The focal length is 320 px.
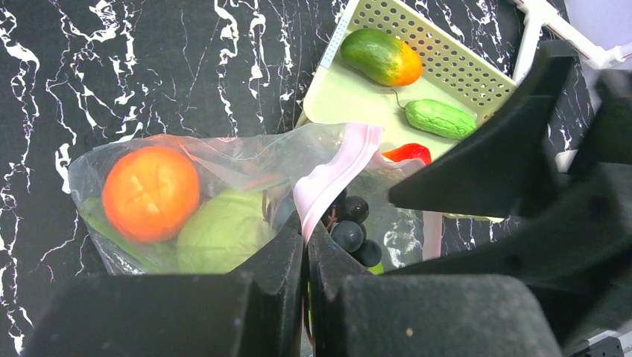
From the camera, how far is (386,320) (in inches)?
1.21

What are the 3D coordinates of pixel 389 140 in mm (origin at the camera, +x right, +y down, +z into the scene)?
(114, -60, 463)

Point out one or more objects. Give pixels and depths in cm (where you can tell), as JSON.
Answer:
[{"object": "pink zipper", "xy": [335, 169], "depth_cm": 12.4}, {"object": "mango", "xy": [381, 56], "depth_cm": 41.9}, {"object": "pale green cabbage", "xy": [223, 239]}, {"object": "cream basket", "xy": [477, 71], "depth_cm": 45.1}]

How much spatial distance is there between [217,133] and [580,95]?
27.96 inches

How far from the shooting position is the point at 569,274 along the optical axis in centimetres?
9.5

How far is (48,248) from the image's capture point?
312 mm

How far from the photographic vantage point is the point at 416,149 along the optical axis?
41.3 cm

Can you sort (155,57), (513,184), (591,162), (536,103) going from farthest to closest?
(155,57) > (513,184) > (536,103) > (591,162)

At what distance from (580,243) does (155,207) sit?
279 millimetres

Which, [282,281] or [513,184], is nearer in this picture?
[282,281]

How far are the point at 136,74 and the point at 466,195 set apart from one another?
1.194ft

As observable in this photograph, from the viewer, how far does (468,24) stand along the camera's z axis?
56.2cm

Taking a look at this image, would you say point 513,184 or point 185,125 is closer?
point 513,184

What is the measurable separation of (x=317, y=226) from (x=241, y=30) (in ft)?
1.235

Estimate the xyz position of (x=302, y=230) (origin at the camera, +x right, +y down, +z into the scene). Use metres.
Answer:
(-0.003, 0.018, 0.115)

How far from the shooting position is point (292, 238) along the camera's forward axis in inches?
4.28

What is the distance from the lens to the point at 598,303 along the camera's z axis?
0.096 meters

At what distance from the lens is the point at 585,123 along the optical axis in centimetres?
62.6
